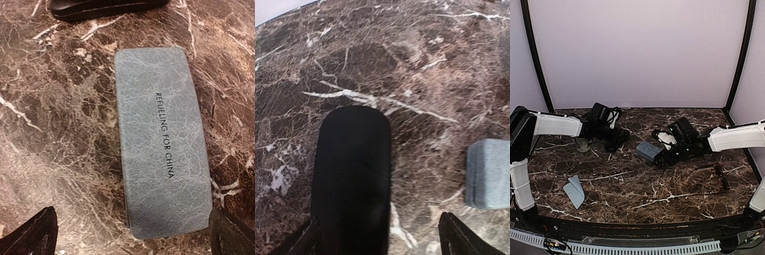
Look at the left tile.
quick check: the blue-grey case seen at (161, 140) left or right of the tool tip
Right.
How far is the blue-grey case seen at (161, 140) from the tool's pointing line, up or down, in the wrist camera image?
0.021 m up.
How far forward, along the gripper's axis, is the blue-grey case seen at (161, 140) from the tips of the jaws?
0.055 m.
